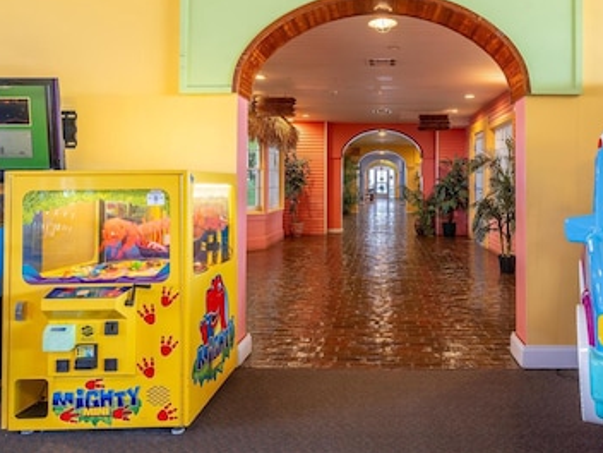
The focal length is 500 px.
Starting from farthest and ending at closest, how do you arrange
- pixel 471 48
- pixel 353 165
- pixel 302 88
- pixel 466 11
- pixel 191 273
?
pixel 353 165, pixel 302 88, pixel 471 48, pixel 466 11, pixel 191 273

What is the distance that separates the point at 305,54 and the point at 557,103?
405 cm

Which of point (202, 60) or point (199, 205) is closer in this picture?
point (199, 205)

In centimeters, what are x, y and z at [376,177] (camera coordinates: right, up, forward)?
(697, 449, 4534)

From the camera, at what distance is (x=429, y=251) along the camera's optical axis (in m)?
9.98

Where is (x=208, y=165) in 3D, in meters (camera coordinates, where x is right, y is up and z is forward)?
(-0.67, 0.46, 3.94)

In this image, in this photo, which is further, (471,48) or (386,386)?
(471,48)

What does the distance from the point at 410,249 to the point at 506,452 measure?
26.1 ft

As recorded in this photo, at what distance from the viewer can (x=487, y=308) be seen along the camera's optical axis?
5329mm

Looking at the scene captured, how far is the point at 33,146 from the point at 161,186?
117 cm

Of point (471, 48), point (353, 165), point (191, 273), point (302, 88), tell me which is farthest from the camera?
point (353, 165)

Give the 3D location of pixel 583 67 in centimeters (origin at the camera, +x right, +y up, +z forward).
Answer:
(214, 121, 347)

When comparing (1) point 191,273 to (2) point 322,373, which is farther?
(2) point 322,373

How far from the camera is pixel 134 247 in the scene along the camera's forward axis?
3132 millimetres

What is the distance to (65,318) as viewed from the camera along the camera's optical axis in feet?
9.85

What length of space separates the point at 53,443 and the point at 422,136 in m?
12.6

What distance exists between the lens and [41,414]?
125 inches

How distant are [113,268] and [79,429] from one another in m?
0.88

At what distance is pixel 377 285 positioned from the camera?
6.75 meters

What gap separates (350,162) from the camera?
19209 mm

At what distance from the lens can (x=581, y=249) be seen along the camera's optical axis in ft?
11.4

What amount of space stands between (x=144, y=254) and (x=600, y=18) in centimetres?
361

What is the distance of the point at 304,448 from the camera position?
2676mm
